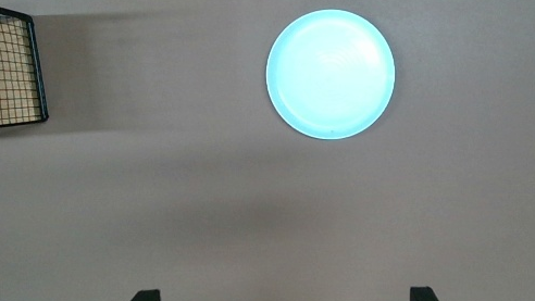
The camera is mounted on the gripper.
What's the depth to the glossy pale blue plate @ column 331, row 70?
Approximately 0.622 m
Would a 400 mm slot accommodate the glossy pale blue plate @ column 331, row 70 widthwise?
Yep
